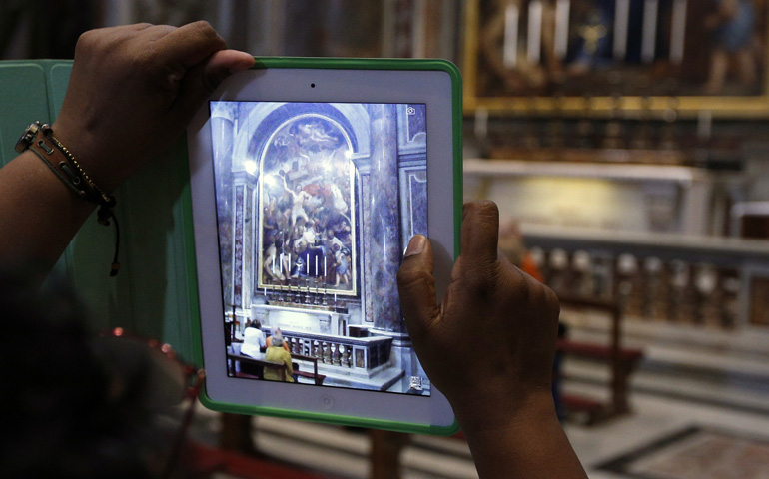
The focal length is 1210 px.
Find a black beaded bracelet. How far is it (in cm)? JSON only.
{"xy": [70, 176], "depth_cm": 80.5}
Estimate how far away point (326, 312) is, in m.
0.82
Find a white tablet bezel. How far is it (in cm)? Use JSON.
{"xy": [438, 236], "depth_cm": 80.2}
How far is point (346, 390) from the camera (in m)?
0.83
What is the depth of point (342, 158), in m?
0.81
